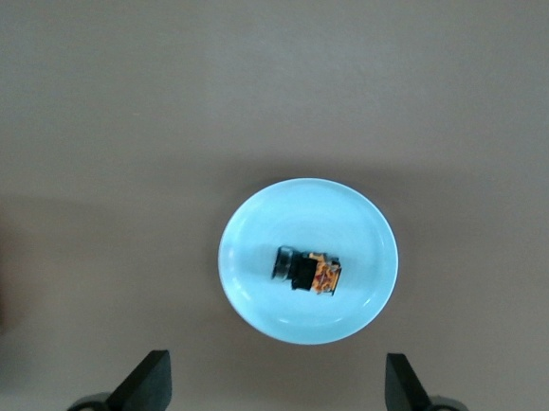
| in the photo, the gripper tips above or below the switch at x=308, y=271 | below |
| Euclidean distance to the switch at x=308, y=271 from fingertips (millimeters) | 205 |
